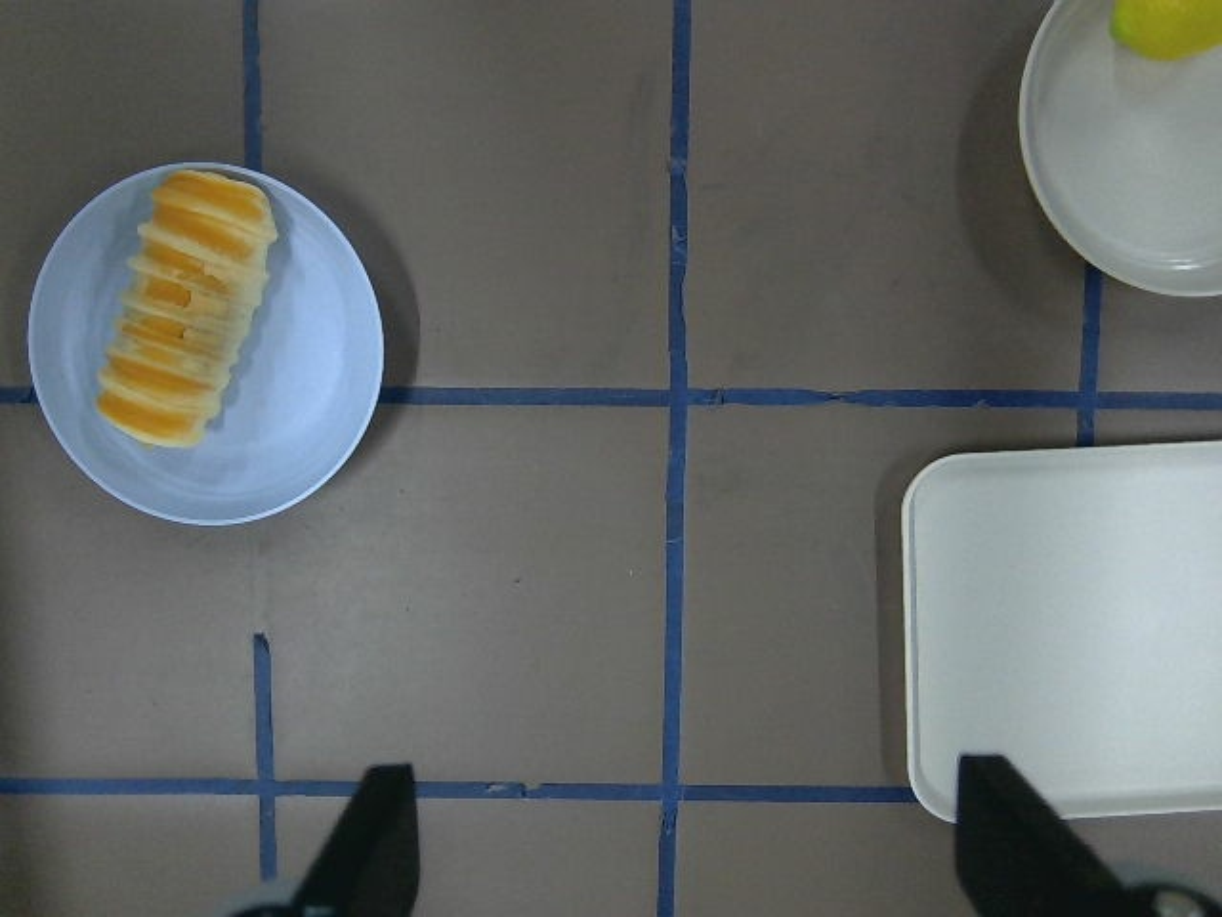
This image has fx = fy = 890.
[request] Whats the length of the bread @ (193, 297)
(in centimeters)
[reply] 15.0 cm.
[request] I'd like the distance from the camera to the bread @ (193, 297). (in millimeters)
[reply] 472 mm.
